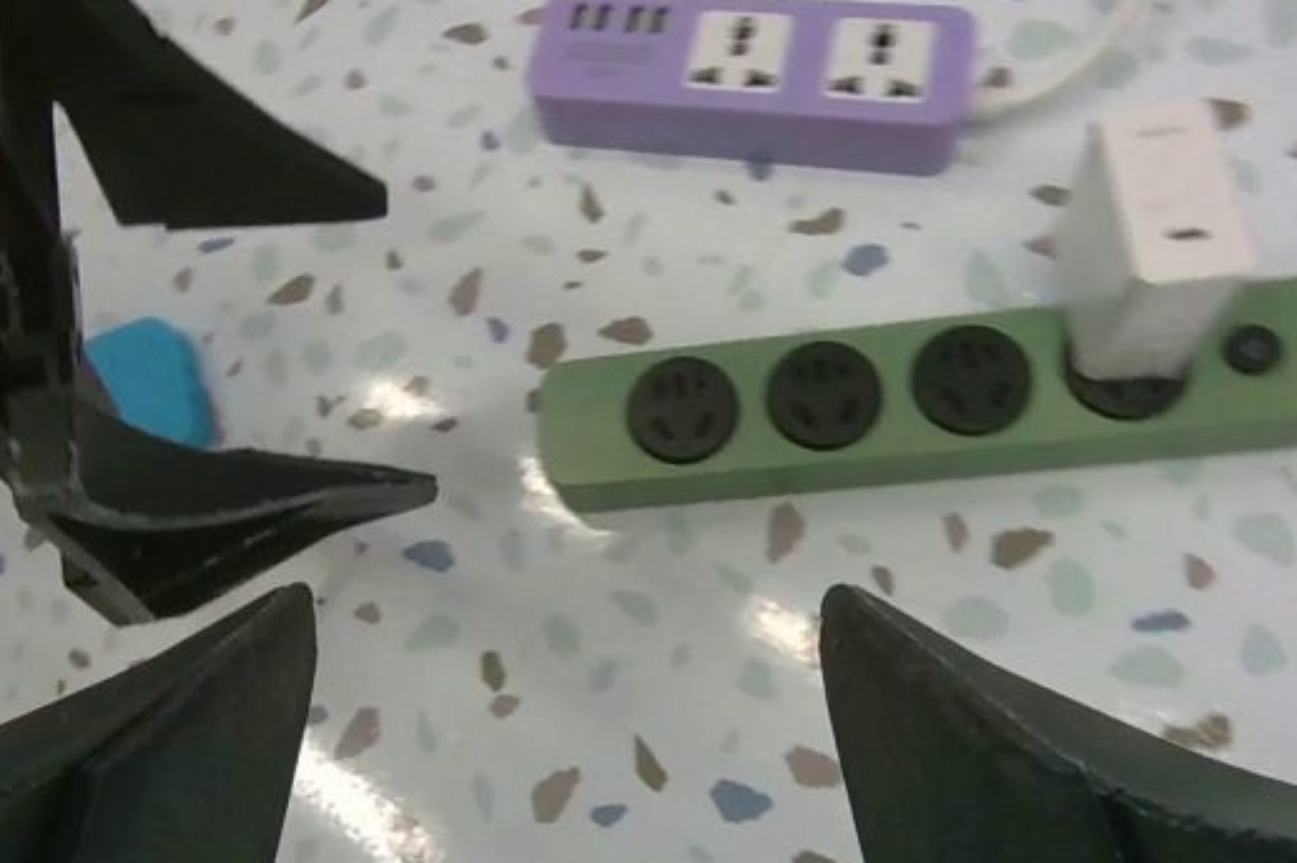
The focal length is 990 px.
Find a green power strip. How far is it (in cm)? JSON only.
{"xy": [1283, 407], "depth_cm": 28.3}
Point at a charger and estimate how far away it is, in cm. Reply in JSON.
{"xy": [1152, 244], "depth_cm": 24.5}
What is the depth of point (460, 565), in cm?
35.1
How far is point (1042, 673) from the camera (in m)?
0.303
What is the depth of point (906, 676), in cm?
11.0
